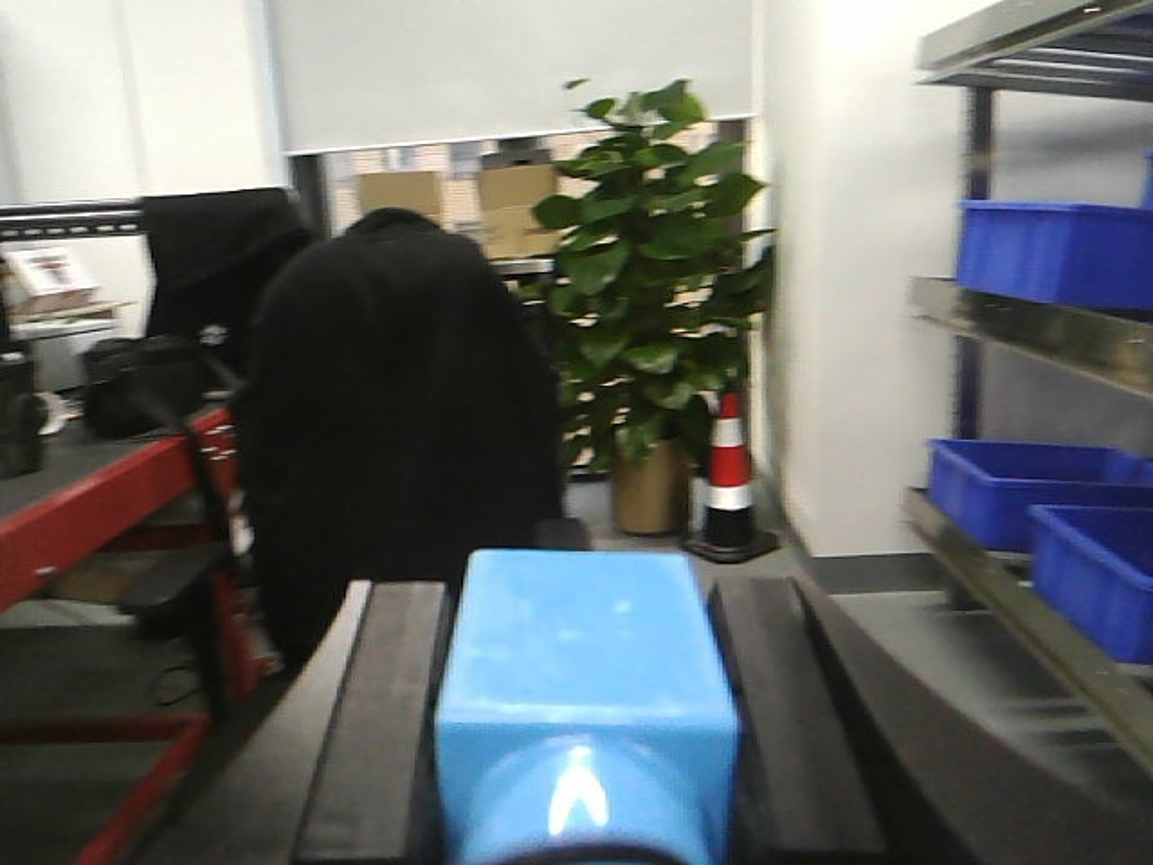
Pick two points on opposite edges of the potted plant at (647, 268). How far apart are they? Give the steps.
Physical size ~ 121.7 cm
Edges: (618, 453), (678, 81)
Size in pixels = sqrt((678 - 618)**2 + (453 - 81)**2) = 377 px
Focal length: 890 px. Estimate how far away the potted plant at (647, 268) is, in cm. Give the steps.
Depth = focal length * physical size / size in pixels = 890 * 121.7 / 377 = 287.3 cm
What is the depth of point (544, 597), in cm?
10.2
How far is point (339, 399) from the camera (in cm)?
147.2
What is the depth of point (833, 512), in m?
2.45
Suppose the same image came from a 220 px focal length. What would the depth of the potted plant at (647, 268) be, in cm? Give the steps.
Depth = focal length * physical size / size in pixels = 220 * 121.7 / 377 = 71.0 cm
